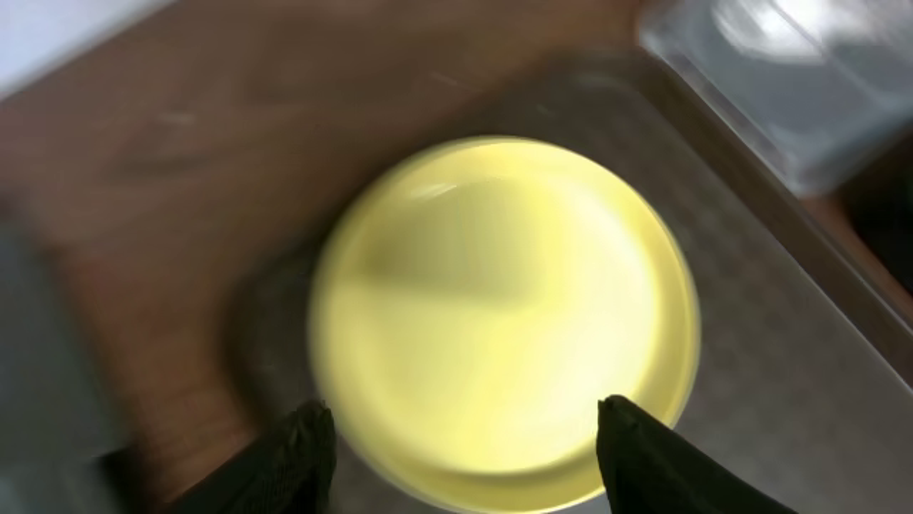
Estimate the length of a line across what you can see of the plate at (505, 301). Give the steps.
Physical size ~ 19.5 cm
Edges: (361, 456), (638, 194)
Apparent size = sqrt((638 - 361)**2 + (456 - 194)**2) = 381 px
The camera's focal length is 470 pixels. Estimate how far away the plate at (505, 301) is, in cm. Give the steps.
Depth = focal length * physical size / apparent size = 470 * 19.5 / 381 = 24.1 cm
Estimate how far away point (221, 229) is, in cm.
27.9
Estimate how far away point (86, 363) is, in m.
0.259
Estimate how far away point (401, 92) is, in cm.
29.2
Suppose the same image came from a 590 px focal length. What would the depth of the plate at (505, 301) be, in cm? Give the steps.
Depth = focal length * physical size / apparent size = 590 * 19.5 / 381 = 30.2 cm
